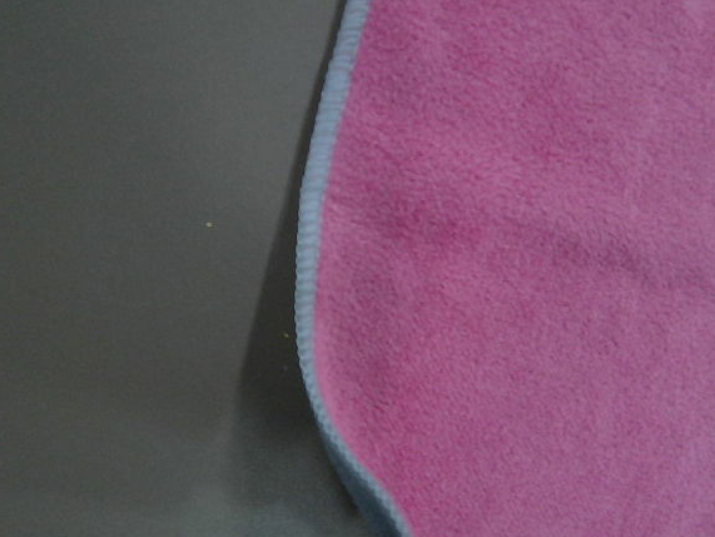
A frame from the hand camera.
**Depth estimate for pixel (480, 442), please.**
Around 176 millimetres

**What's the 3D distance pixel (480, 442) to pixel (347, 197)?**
Around 85 millimetres

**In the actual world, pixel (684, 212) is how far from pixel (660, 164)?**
Around 19 millimetres

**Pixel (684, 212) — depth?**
Around 192 millimetres

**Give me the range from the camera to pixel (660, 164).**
Around 187 millimetres

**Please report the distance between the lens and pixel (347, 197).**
Around 158 millimetres

